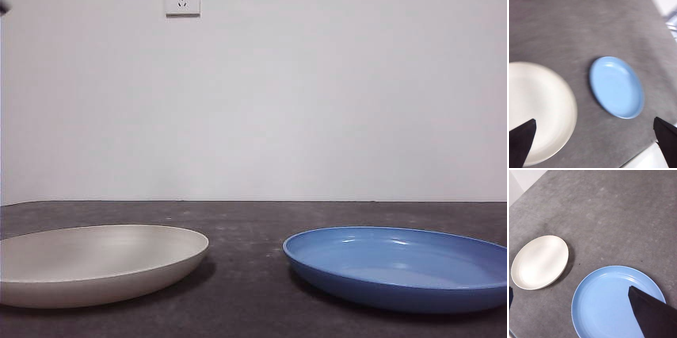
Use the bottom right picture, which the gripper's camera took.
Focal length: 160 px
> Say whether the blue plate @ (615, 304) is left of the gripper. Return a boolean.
False
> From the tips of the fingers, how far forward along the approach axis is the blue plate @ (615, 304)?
191 mm.
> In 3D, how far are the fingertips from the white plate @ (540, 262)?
408 mm.
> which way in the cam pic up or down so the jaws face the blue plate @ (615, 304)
Down.
